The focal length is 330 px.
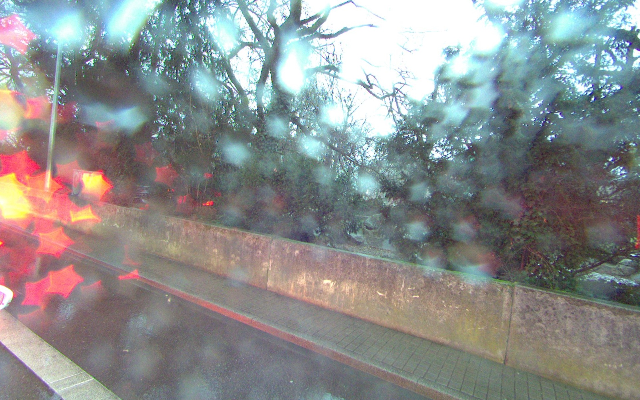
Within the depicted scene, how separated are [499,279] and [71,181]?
15.0 meters

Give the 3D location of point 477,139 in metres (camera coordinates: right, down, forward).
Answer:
(2.50, -1.07, 5.26)

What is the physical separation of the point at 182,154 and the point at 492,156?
7046mm

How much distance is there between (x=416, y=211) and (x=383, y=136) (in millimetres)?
1464

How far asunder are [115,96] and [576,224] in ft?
32.4

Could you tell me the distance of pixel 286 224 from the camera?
20.0ft

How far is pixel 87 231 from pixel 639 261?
10.8m

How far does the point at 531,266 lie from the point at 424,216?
1.79 meters

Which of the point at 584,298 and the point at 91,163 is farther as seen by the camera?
the point at 91,163

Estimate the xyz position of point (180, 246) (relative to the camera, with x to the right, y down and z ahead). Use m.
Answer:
(-2.65, 0.68, 6.18)

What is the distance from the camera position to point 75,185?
35.2 ft

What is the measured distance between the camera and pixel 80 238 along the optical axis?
321 inches

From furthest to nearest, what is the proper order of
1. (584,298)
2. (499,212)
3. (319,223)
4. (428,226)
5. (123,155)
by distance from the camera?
(123,155), (319,223), (428,226), (499,212), (584,298)

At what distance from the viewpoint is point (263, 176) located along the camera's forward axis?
257 inches

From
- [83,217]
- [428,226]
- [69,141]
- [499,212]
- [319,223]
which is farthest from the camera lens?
[69,141]

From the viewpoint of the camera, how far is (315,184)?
19.9ft

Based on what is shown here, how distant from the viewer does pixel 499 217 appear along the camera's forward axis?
5.18m

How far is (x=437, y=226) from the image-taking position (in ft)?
19.6

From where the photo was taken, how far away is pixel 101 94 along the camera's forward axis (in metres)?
8.69

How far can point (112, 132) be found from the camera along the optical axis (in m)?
9.13

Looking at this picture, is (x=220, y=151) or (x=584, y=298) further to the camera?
(x=220, y=151)

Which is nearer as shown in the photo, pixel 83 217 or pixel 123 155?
pixel 83 217

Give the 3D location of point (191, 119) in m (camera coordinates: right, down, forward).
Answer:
(-3.40, -2.26, 8.62)
